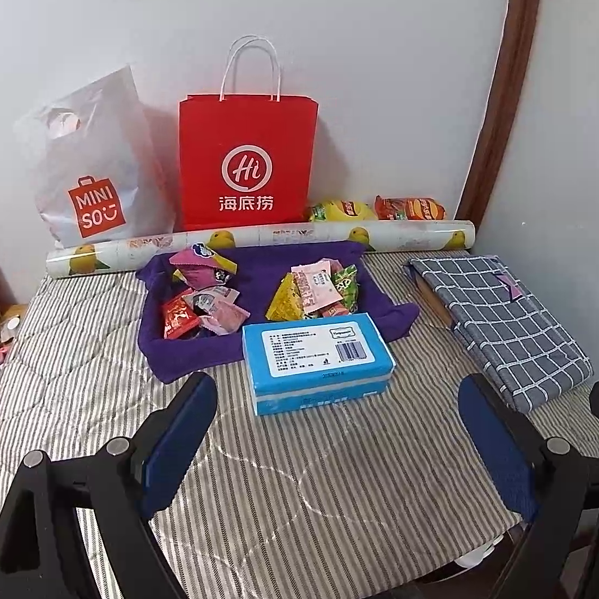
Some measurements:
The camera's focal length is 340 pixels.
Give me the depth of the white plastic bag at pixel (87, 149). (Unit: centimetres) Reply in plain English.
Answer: The white plastic bag at pixel (87, 149) appears at a camera distance of 36.3 centimetres.
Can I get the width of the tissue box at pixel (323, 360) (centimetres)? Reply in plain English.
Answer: The tissue box at pixel (323, 360) is approximately 9.8 centimetres in width.
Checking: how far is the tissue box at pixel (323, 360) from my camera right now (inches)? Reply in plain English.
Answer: Measured from the camera, the tissue box at pixel (323, 360) is 13.6 inches away.
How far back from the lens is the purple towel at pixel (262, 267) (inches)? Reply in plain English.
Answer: The purple towel at pixel (262, 267) appears at a camera distance of 21.7 inches.
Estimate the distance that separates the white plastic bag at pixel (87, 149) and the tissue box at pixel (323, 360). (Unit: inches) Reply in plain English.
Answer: The distance of the white plastic bag at pixel (87, 149) from the tissue box at pixel (323, 360) is about 17.9 inches.
